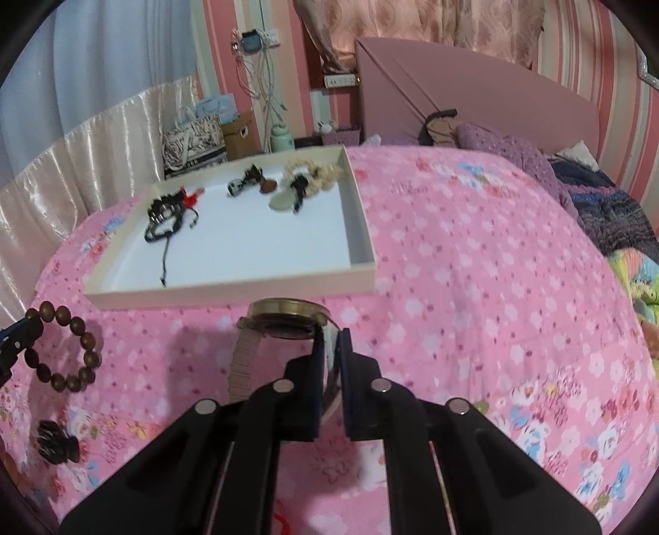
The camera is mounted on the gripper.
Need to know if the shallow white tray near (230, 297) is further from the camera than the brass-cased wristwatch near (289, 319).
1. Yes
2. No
1
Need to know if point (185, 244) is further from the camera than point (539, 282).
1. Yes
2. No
1
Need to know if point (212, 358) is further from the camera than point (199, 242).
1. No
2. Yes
1
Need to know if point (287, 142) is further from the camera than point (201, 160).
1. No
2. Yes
2
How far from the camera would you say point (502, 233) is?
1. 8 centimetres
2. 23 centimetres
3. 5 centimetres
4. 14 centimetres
2
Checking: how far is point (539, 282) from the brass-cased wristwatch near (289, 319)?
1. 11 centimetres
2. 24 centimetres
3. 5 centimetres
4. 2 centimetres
2
